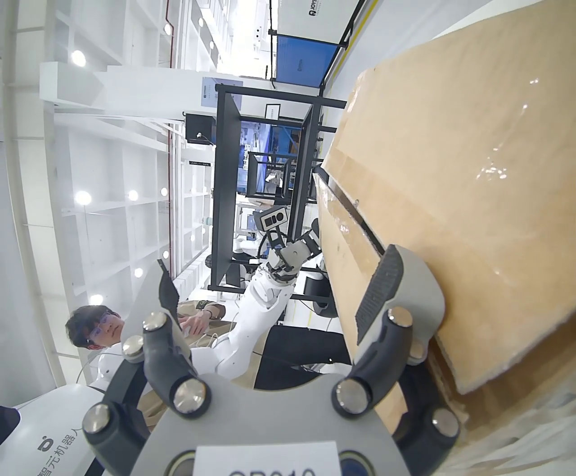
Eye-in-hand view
Operator: How far apart are the surface at column 226, row 161 and the surface at column 151, row 70 in real space, point to point (cm)? Leave out the unit.
Robot: 359.4
Operator: What depth would a depth sensor at the camera report for the surface at column 227, row 363 (cm)? Leave out the unit.
Robot: 56.3
Operator: Work out whether the surface at column 165, row 97 or the surface at column 296, row 359 is the more distant one.
Robot: surface at column 165, row 97
Operator: Is the surface at column 297, row 247 more remote from the camera than the surface at column 199, row 111?
Robot: no
Operator: Looking at this photo, is the surface at column 151, row 70 or the surface at column 226, row 161 farther from where the picture was taken?
Robot: surface at column 151, row 70
Operator: If you stretched a string from the surface at column 165, row 97 straight to the surface at column 199, row 111, how long would it be (cm)? Leave out the unit.
Robot: 55.5
Operator: How far does the surface at column 227, row 363 sit from the surface at column 296, row 359 (cm)? Leave out the unit.
Robot: 39.4
